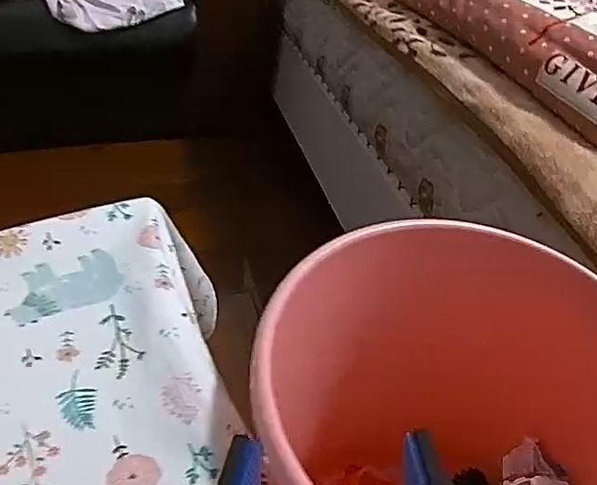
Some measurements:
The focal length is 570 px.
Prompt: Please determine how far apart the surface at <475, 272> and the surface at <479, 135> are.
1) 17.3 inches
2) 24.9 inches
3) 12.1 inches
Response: 3) 12.1 inches

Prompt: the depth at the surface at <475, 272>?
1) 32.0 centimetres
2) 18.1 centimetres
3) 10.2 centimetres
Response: 1) 32.0 centimetres

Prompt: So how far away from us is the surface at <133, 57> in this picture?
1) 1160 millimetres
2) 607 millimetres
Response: 1) 1160 millimetres

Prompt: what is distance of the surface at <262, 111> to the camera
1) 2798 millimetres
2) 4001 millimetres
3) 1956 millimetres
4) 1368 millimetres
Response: 4) 1368 millimetres

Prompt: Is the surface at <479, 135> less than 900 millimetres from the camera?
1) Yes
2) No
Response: 1) Yes

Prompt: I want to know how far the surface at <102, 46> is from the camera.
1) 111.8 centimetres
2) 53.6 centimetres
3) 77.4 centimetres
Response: 1) 111.8 centimetres

